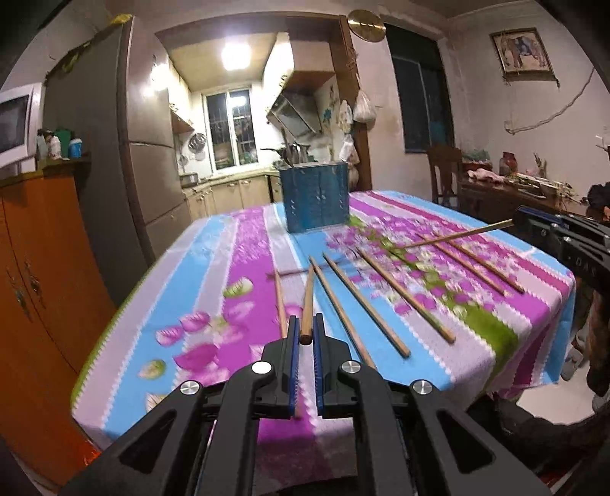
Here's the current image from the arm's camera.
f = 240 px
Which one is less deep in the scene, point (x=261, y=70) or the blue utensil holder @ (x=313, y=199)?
blue utensil holder @ (x=313, y=199)
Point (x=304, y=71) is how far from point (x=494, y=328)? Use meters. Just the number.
2.09
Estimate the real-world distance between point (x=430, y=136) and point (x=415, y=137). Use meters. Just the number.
0.26
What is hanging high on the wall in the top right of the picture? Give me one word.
Picture
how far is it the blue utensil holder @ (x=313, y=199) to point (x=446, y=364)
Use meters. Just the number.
0.40
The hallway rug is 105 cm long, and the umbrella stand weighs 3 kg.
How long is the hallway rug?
The hallway rug is 105 cm long.
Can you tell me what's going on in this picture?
A gripper is reaching over a table with a colorful floral striped cloth, where several chopsticks are scattered near a blue container, with a kitchen in the background.
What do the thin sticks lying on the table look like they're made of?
The sticks look like they are made of wood.
